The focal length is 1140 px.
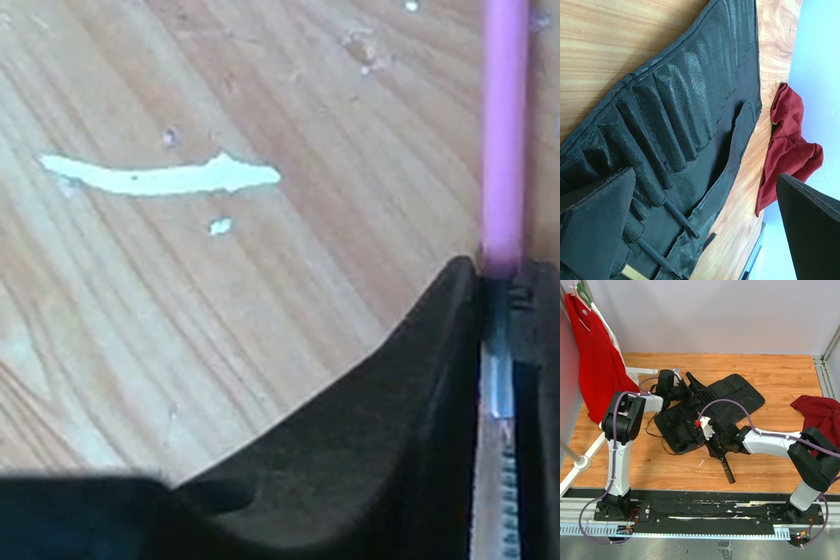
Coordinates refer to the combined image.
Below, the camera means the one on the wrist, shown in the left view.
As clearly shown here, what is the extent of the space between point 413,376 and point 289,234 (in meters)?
0.06

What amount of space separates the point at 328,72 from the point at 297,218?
0.069ft

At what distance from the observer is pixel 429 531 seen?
0.253 feet

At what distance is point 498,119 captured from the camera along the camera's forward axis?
141mm

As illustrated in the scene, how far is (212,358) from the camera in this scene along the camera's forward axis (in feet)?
0.56

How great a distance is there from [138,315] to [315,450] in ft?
0.29

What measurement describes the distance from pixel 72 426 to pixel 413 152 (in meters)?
0.07

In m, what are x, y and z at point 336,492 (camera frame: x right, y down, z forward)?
(0.004, 0.014, 0.078)

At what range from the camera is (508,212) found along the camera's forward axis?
14.6cm

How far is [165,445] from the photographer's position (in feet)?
0.59

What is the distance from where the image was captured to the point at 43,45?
0.16m

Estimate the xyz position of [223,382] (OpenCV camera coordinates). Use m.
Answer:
(-0.007, 0.014, 0.173)

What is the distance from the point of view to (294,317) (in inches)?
6.47

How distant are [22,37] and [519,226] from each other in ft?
0.23

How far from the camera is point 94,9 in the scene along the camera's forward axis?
156 millimetres

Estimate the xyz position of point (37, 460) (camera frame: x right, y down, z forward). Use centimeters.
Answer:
(-3.5, 2.7, 19.0)

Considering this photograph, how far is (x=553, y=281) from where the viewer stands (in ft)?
0.43

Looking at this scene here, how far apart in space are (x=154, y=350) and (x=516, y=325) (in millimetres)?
68
